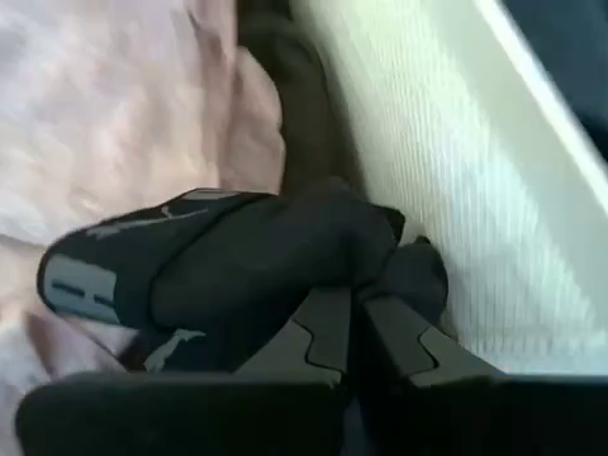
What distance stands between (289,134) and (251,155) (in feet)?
0.096

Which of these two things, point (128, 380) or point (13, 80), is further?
point (13, 80)

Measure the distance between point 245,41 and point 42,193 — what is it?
0.467 ft

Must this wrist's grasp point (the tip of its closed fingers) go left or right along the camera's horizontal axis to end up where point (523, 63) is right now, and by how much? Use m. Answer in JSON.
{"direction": "right", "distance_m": 0.054}

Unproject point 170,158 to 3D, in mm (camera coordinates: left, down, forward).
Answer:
(66, -34, 203)

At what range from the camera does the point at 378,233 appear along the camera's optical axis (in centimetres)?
10.5

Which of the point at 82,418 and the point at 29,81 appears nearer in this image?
the point at 82,418

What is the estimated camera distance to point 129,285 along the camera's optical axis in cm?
11.1

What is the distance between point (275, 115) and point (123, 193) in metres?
0.102

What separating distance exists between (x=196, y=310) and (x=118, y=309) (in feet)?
0.078

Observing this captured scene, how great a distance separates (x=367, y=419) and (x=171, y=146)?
164 mm

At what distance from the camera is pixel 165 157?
0.660 feet

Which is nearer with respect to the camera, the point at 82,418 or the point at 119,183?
the point at 82,418

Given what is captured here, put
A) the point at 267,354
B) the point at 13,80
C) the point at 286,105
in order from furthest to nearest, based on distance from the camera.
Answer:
the point at 286,105, the point at 13,80, the point at 267,354

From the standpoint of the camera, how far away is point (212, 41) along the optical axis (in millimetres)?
217

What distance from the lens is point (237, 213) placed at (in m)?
0.122

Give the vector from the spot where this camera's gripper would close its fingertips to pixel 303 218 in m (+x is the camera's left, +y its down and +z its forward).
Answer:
(0.011, -0.021, 0.001)

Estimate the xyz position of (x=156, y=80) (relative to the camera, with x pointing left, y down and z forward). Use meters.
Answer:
(0.072, -0.072, 0.200)

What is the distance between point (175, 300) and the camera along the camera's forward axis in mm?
106

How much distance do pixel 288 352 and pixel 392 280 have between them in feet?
0.154

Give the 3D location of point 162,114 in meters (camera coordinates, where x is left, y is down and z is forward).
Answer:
(0.069, -0.056, 0.202)

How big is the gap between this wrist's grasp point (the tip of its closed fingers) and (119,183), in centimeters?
13.0

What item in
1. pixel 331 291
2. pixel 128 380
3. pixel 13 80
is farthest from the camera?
pixel 13 80

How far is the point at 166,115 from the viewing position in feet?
0.667

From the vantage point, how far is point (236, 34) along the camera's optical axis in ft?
0.778

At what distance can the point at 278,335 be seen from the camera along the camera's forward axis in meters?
0.070

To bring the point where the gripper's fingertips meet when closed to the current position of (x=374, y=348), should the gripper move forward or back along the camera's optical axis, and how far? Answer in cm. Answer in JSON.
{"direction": "back", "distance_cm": 3.4}
